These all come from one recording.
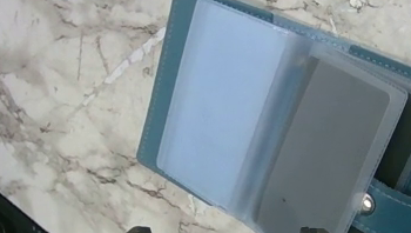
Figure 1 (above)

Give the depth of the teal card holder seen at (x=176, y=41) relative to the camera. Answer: 27.3 cm
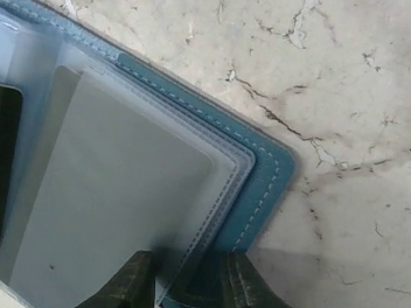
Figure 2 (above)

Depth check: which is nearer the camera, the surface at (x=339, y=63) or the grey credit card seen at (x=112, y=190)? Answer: the surface at (x=339, y=63)
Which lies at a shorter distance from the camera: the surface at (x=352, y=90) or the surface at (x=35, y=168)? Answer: the surface at (x=352, y=90)
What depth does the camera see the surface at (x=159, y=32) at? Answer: 14.0 cm
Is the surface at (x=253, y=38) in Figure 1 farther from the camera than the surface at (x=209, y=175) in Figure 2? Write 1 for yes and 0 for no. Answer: 1
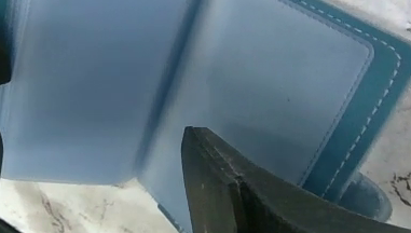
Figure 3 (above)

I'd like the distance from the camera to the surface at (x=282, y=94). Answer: 14.7 cm
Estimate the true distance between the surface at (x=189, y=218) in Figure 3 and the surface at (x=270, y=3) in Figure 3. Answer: 8.5 cm
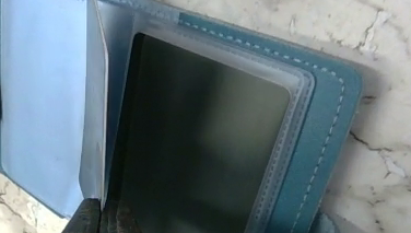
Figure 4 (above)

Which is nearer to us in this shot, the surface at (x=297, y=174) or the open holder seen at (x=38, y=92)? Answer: the surface at (x=297, y=174)
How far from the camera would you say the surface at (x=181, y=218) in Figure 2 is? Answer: 14.6 cm
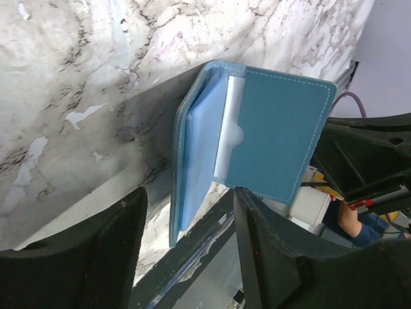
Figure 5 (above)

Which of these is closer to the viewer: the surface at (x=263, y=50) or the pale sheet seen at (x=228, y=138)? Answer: the pale sheet seen at (x=228, y=138)
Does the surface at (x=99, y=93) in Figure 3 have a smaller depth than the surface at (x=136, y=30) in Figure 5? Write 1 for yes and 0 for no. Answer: 0
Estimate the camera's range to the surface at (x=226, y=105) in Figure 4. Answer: 14.1 cm
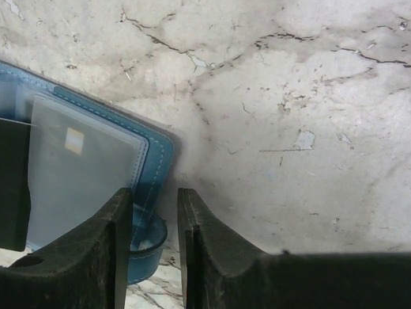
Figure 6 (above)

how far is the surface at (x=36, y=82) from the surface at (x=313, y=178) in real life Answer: 12.1 cm
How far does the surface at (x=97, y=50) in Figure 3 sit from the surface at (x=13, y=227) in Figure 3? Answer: 15.0 cm
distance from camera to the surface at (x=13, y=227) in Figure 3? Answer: 25.4 cm
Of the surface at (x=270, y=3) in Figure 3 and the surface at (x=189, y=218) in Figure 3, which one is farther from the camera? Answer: the surface at (x=189, y=218) in Figure 3
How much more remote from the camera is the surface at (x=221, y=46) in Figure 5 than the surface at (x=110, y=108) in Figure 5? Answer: 5.2 cm
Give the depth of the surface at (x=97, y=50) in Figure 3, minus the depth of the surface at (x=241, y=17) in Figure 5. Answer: -3.7 cm
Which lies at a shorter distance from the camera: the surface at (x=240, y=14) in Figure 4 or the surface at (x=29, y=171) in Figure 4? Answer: the surface at (x=240, y=14) in Figure 4
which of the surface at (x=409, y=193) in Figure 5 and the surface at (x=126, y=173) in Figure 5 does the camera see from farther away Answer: the surface at (x=409, y=193) in Figure 5
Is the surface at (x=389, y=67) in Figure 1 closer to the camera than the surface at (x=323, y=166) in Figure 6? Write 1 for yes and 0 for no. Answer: 0
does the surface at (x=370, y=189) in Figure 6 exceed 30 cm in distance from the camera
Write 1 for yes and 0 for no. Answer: 0
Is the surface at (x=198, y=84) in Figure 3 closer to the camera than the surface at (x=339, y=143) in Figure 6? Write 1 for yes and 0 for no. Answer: 0
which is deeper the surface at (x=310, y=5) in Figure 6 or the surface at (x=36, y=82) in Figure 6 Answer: the surface at (x=36, y=82) in Figure 6
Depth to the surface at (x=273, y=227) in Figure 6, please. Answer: 15.0 cm
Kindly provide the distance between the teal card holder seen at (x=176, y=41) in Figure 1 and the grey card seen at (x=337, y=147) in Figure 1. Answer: 10.8 cm
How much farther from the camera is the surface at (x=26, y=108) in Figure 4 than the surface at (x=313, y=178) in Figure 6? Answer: 5.9 cm
